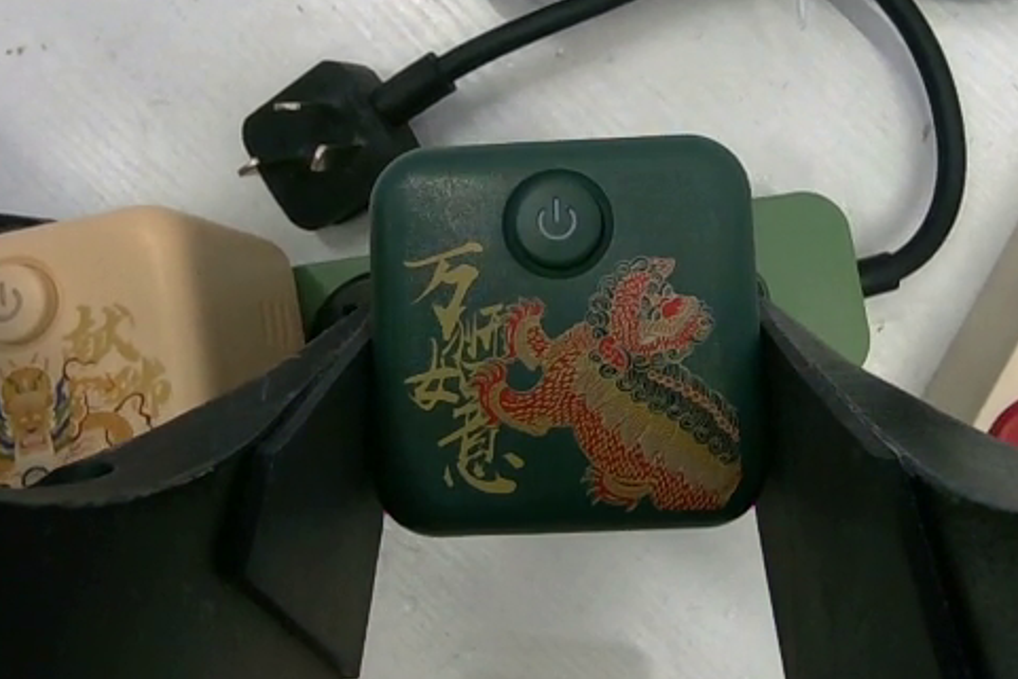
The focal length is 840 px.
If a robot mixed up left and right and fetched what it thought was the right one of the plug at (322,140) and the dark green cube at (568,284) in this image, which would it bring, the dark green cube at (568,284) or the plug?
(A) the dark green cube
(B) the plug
(B)
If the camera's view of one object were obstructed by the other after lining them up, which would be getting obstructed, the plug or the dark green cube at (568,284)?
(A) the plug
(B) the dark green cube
(A)
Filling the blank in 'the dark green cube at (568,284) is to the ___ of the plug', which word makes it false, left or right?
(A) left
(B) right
(A)
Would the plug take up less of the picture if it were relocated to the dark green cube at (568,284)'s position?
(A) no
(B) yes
(A)
